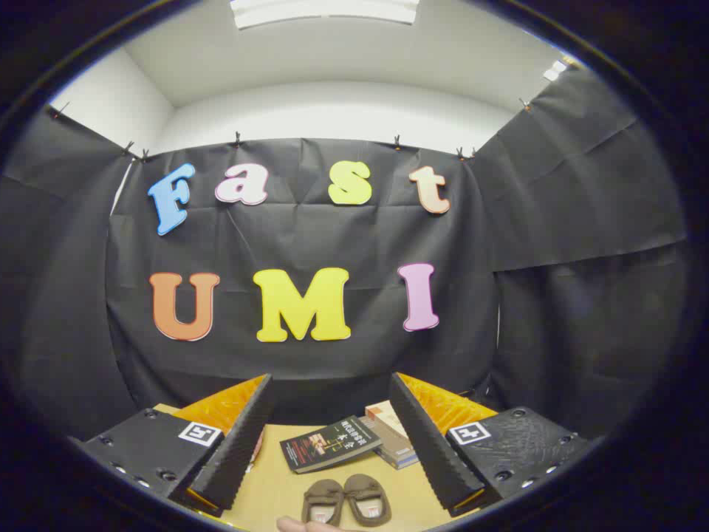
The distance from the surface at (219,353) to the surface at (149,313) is 389 mm.
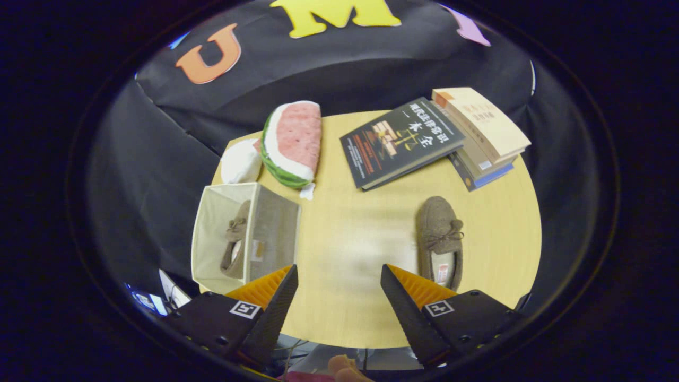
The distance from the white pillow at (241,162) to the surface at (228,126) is 449 mm.
